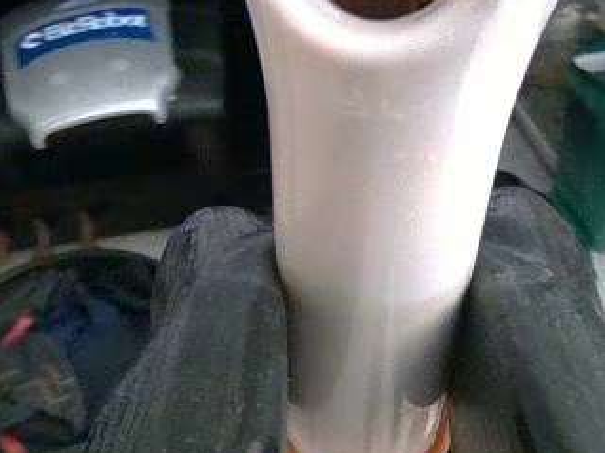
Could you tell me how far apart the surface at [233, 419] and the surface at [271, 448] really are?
Close to 0.4 centimeters.
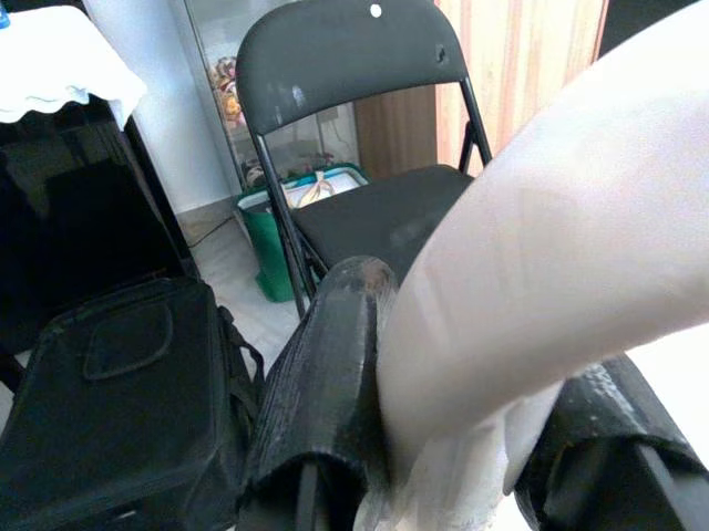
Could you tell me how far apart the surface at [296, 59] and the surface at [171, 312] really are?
Close to 56.0 centimeters.
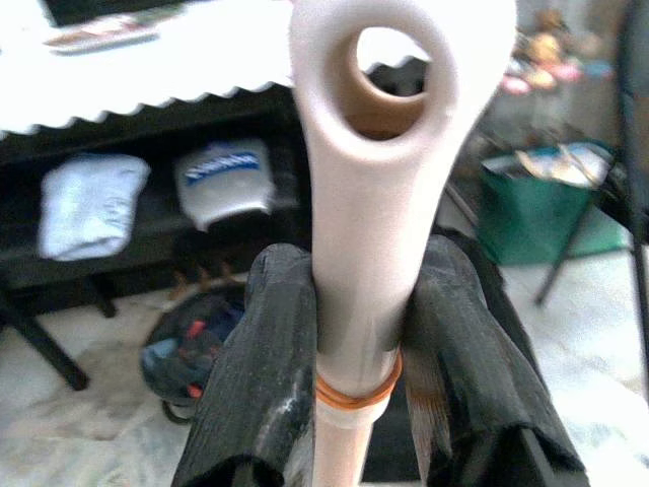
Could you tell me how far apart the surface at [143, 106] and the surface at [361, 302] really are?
Close to 75.5 centimeters.
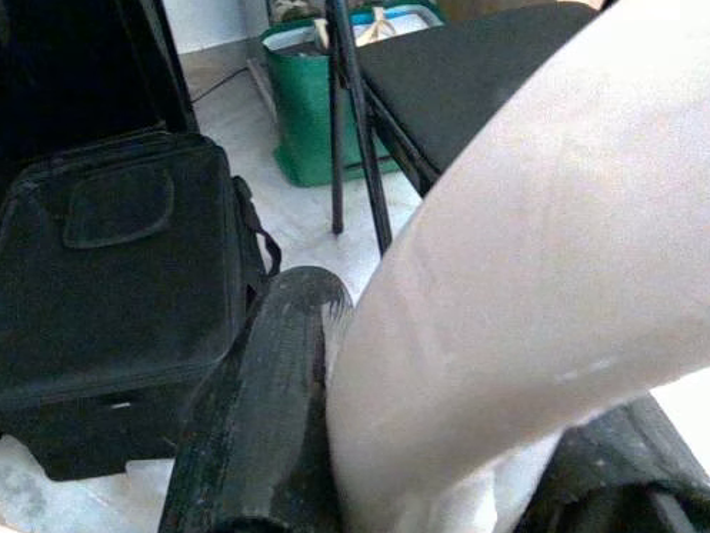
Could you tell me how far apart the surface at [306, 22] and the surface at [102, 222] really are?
Close to 61.6 centimeters.
